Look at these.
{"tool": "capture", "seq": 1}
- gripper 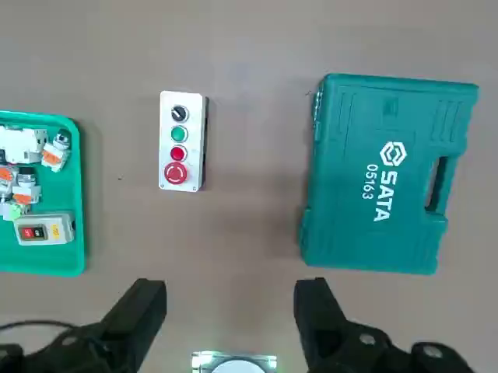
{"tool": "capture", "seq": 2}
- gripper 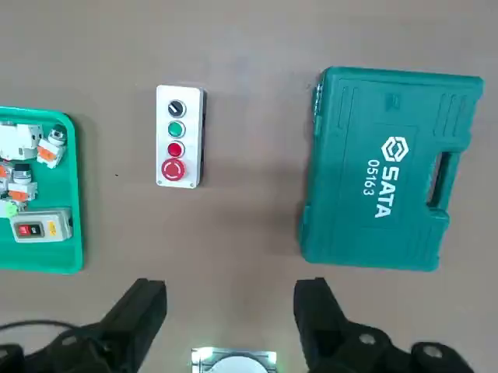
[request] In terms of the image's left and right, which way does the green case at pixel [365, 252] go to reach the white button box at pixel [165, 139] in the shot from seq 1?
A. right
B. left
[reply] B. left
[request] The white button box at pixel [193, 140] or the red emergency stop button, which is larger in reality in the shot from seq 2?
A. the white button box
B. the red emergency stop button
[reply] A. the white button box
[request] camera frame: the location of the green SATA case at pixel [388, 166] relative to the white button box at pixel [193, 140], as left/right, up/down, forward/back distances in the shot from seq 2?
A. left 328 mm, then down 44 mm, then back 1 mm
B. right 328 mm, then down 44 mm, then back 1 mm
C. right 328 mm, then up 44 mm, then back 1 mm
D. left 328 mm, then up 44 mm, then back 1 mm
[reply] B. right 328 mm, then down 44 mm, then back 1 mm
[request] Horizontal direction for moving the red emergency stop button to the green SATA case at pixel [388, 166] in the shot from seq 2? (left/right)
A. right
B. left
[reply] A. right
